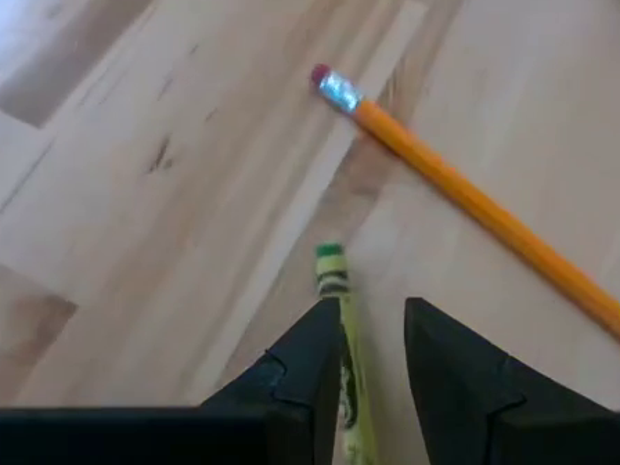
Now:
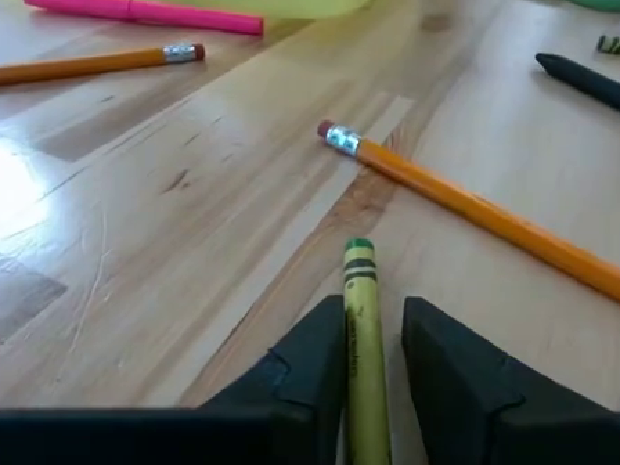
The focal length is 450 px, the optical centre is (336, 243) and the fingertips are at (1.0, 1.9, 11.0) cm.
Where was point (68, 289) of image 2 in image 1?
[78, 307]
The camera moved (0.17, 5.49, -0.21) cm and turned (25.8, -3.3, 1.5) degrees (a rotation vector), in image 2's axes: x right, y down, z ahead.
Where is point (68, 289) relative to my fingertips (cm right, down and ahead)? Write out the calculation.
Same point in image 1: (78, 307)
Lens distortion: small
Without the rotation = (78, 307) rotated by (-25.8, 3.3, -1.5) degrees = (71, 547)
Parallax in y = 547 − 289 = 258 px
Pixels from centre = 547 − 243 = 304 px
Depth = (focal length × move down − pixels from centre × move ahead) ÷ parallax = (450 × 5.49 − 304 × (-0.21)) ÷ 258 = (2470.5 − (-63.84)) ÷ 258 = 2534.34 ÷ 258 = 9.8 cm
Right of the camera = (x − centre x) × depth ÷ focal length = (68 − 336) × 9.8 ÷ 450 = -5.8 cm
Down from the camera = (y − centre y) × depth ÷ focal length = (289 − 243) × 9.8 ÷ 450 = 1.0 cm
Offset = (right, down, depth) − fingertips = (-5.8, 1.0, 9.8) − (1.0, 1.9, 11.0) = (-6.8, -0.9, -1.2) cm
Between the fingers? no
